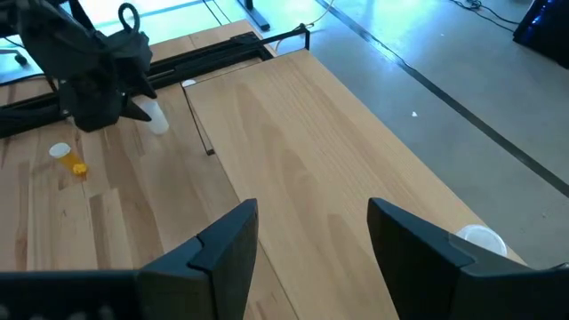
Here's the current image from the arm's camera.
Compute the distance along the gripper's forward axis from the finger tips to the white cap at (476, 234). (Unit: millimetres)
74 mm
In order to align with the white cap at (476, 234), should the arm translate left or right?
right
